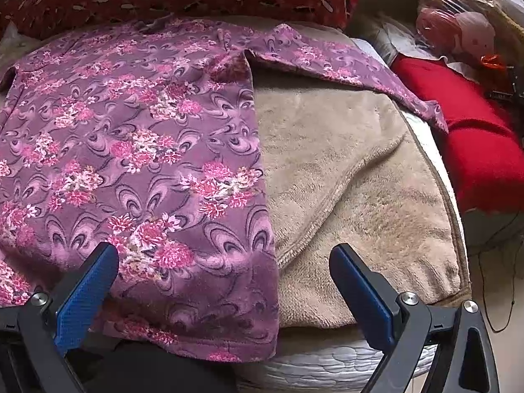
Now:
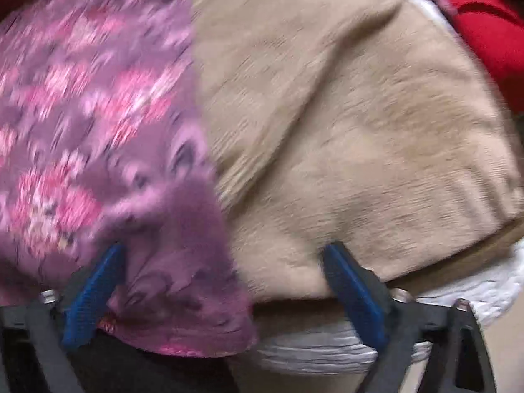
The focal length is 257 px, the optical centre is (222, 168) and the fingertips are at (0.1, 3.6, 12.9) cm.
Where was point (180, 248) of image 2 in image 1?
[248, 290]
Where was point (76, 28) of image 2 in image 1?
[160, 99]
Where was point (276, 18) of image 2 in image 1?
[316, 144]
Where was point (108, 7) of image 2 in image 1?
[188, 88]
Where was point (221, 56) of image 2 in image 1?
[278, 168]
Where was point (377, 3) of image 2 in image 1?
[386, 140]
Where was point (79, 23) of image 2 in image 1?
[162, 94]
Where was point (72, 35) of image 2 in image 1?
[156, 105]
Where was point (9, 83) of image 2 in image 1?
[82, 120]
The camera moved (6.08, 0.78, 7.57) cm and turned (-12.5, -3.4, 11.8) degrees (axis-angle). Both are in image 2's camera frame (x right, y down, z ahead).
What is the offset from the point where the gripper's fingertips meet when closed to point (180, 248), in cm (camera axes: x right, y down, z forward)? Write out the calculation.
In image 1: (248, 290)
Lens distortion: too large to triangulate
Depth: about 10.3 cm
Right of the camera: about -1.8 cm
Down from the camera: about 3.4 cm
Offset = (right, down, depth) - fingertips = (-1.8, 3.4, 10.3) - (0.1, 3.6, 12.9) = (-1.9, -0.2, -2.6) cm
If I closed now, would that point be between the fingertips? yes
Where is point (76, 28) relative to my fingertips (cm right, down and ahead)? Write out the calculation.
In image 1: (160, 99)
Lens distortion: too large to triangulate
Depth: about 18.6 cm
Right of the camera: about -13.8 cm
Down from the camera: about -13.2 cm
Offset = (right, down, depth) - fingertips = (-13.8, -13.2, 18.6) - (0.1, 3.6, 12.9) = (-13.9, -16.8, 5.7) cm
If I closed now, would that point be between the fingertips? no
